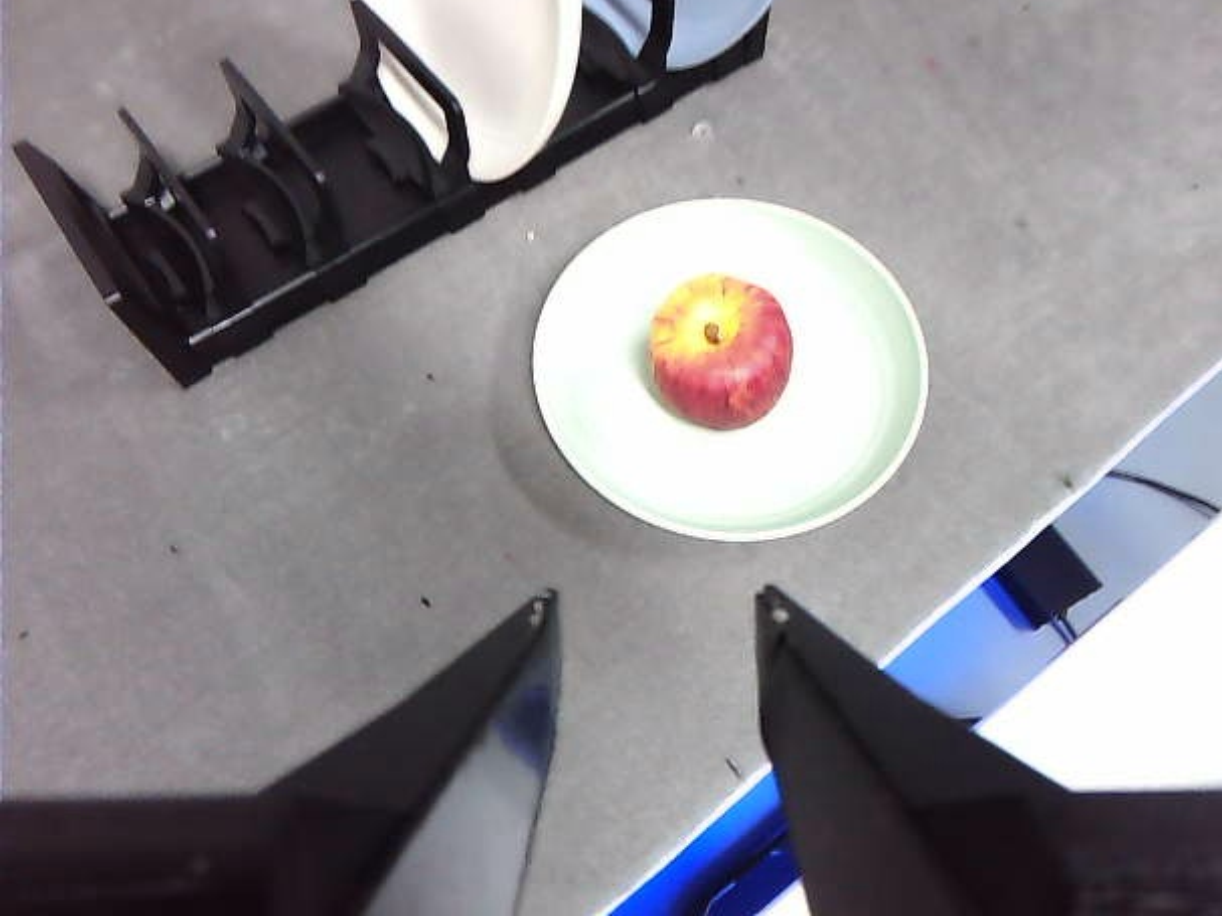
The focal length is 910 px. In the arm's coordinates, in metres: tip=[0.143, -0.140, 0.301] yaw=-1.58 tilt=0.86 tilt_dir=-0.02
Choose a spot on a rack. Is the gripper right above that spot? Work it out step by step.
Rack: at (216, 252)
Spot straight below the gripper: (657, 846)
Error right in the picture ≈ -0.210 m
Error up in the picture ≈ 0.254 m
Picture right, in the arm's axes = (cos(yaw), sin(yaw)) = (cos(-1.58), sin(-1.58)) = (-0.009, -1.000)
Picture up, in the arm's axes = (-sin(yaw), cos(yaw)) = (1.000, -0.009)
Move = error right × picture right + error up × picture up = -0.210 × (-0.009, -1.000) + 0.254 × (1.000, -0.009) = (0.256, 0.208) m
Goal = tip + move = (0.143, -0.140) + (0.256, 0.208) = (0.399, 0.068) m
Distance to move = √(0.256² + 0.208²) = 0.330 m
Lined up (within 0.02 m)? 0.330 ≥ 0.02, so no
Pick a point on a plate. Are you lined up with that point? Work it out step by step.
Plate: at (794, 472)
Spot straight below the gripper: (657, 846)
Error right in the picture ≈ 0.068 m
Error up in the picture ≈ 0.169 m
Picture right, in the arm's axes = (cos(yaw), sin(yaw)) = (cos(-1.58), sin(-1.58)) = (-0.009, -1.000)
Picture up, in the arm's axes = (-sin(yaw), cos(yaw)) = (1.000, -0.009)
Move = error right × picture right + error up × picture up = 0.068 × (-0.009, -1.000) + 0.169 × (1.000, -0.009) = (0.168, -0.070) m
Goal = tip + move = (0.143, -0.140) + (0.168, -0.070) = (0.311, -0.210) m
Distance to move = √(0.168² + (-0.070)²) = 0.182 m
Lined up (within 0.02 m)? 0.182 ≥ 0.02, so no
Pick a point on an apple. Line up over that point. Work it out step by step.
Apple: at (717, 333)
Spot straight below the gripper: (657, 846)
Error right in the picture ≈ 0.028 m
Error up in the picture ≈ 0.210 m
Picture right, in the arm's axes = (cos(yaw), sin(yaw)) = (cos(-1.58), sin(-1.58)) = (-0.009, -1.000)
Picture up, in the arm's axes = (-sin(yaw), cos(yaw)) = (1.000, -0.009)
Move = error right × picture right + error up × picture up = 0.028 × (-0.009, -1.000) + 0.210 × (1.000, -0.009) = (0.210, -0.030) m
Goal = tip + move = (0.143, -0.140) + (0.210, -0.030) = (0.353, -0.170) m
Distance to move = √(0.210² + (-0.030)²) = 0.212 m
Already lined up (within 0.02 m)? 0.212 ≥ 0.02, so no
